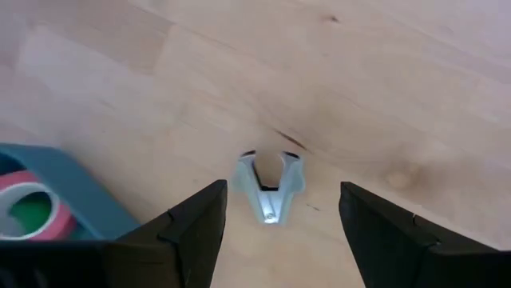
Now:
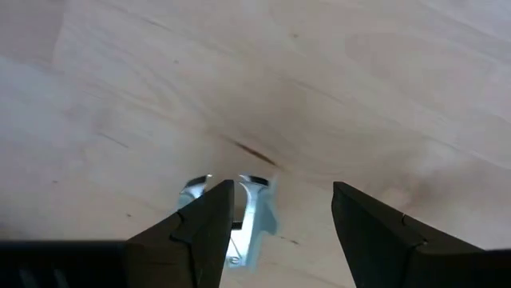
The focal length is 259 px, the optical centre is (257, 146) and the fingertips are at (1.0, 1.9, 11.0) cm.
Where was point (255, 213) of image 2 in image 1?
[288, 179]
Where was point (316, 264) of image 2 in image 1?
[335, 229]
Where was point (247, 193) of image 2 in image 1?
[283, 163]
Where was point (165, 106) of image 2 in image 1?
[229, 103]
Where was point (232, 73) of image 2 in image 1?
[279, 81]
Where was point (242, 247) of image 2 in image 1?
[276, 206]
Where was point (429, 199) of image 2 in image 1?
[427, 183]
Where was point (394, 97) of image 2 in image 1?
[400, 102]
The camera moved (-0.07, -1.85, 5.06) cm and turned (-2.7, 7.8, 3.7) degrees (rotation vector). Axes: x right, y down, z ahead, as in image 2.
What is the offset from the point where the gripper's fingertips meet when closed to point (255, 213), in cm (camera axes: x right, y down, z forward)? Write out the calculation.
Match in image 1: (288, 179)
Lens distortion: small
Corrected for the turn = (288, 179) rotated by (2.7, -7.8, -3.7) degrees = (254, 166)
Parallax in y = 166 - 213 = -47 px
Pixels from centre = 166 - 146 = 20 px
Depth = (focal length * move down - pixels from centre * move ahead) / parallax = (259 * (-1.85) - 20 * 5.06) / (-47) = (-479.15 - 101.2) / (-47) = -580.35 / (-47) = 12.3 cm
Right of the camera = (x - centre x) * depth / focal length = (255 - 257) * 12.3 / 259 = -0.1 cm
Down from the camera = (y - centre y) * depth / focal length = (213 - 146) * 12.3 / 259 = 3.2 cm
Offset = (right, down, depth) - fingertips = (-0.1, 3.2, 12.3) - (1.0, 1.9, 11.0) = (-1.1, 1.3, 1.3) cm
Between the fingers? maybe
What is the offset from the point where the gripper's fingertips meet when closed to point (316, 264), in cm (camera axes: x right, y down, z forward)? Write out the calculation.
Match in image 1: (335, 229)
Lens distortion: small
Corrected for the turn = (335, 229) rotated by (2.7, -7.8, -3.7) degrees = (302, 210)
Parallax in y = 210 - 264 = -54 px
Pixels from centre = 210 - 146 = 64 px
Depth = (focal length * move down - pixels from centre * move ahead) / parallax = (259 * (-1.85) - 64 * 5.06) / (-54) = (-479.15 - 323.84) / (-54) = -802.99 / (-54) = 14.9 cm
Right of the camera = (x - centre x) * depth / focal length = (316 - 257) * 14.9 / 259 = 3.4 cm
Down from the camera = (y - centre y) * depth / focal length = (264 - 146) * 14.9 / 259 = 6.8 cm
Offset = (right, down, depth) - fingertips = (3.4, 6.8, 14.9) - (1.0, 1.9, 11.0) = (2.4, 4.9, 3.9) cm
Between the fingers? no
